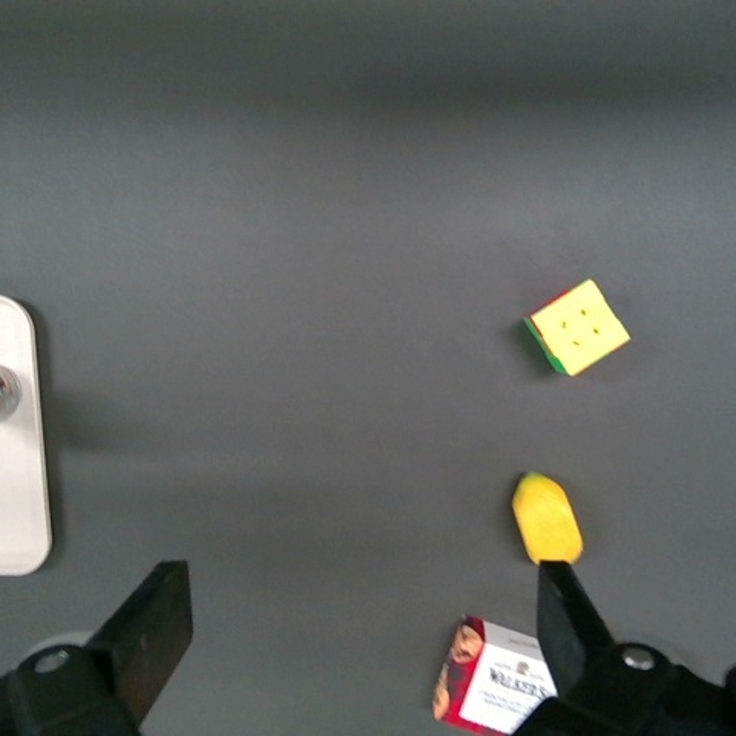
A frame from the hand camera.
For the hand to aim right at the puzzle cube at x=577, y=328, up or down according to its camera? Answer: up
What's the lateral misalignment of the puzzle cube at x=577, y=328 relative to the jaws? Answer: 15.1 centimeters right
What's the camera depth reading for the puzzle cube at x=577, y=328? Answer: 46.3 centimeters
